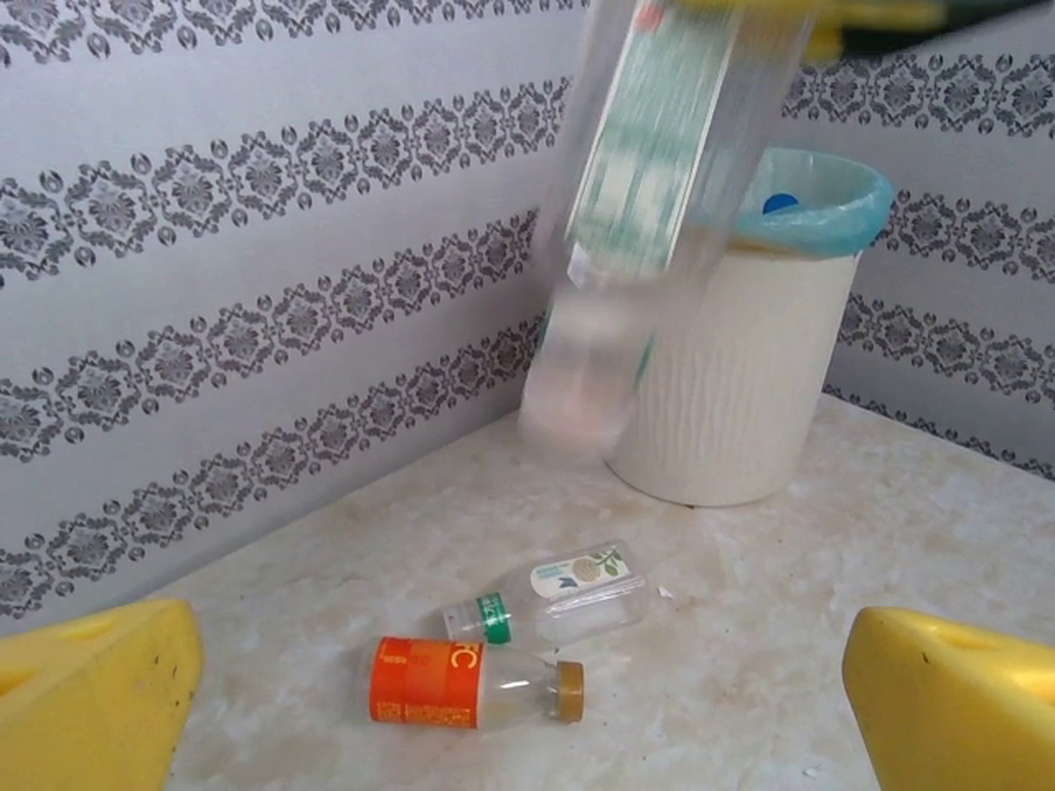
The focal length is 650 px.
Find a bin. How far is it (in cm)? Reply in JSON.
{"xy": [742, 379], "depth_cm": 55.7}
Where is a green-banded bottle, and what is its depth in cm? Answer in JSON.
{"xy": [561, 599], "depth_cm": 50.2}
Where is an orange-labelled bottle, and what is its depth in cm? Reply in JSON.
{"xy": [432, 683], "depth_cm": 44.2}
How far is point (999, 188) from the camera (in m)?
0.646
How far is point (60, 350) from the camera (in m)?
0.496
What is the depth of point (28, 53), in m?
0.425
